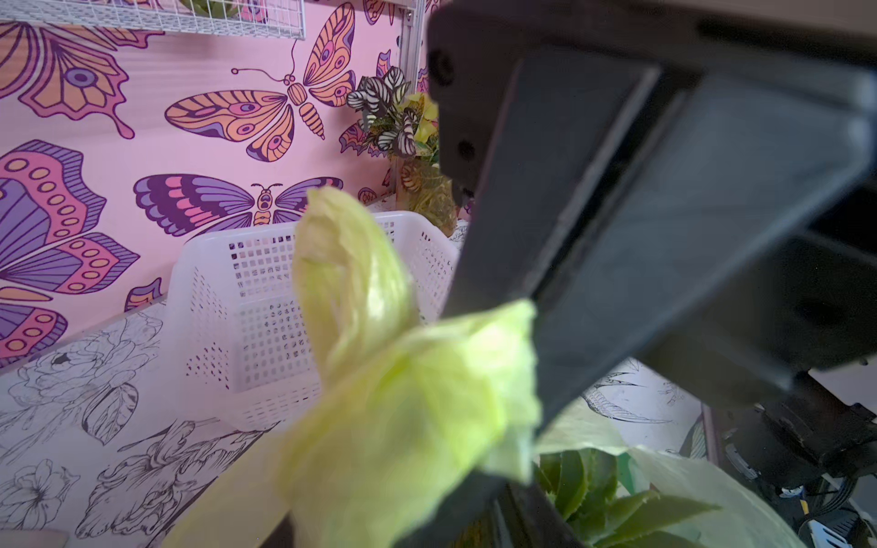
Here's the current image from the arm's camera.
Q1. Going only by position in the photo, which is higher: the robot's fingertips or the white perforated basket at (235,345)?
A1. In the photo, the white perforated basket at (235,345) appears higher than the robot's fingertips.

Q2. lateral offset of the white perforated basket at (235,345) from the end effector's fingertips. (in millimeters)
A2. To line the gripper up with the white perforated basket at (235,345), it needs to move 248 mm to the left.

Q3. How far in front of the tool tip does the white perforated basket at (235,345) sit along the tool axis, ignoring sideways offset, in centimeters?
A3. The white perforated basket at (235,345) lies ahead of the gripper tips, along the gripper axis, by 25.8 cm.

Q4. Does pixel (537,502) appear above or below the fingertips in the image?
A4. In the image, pixel (537,502) is below the fingertips.

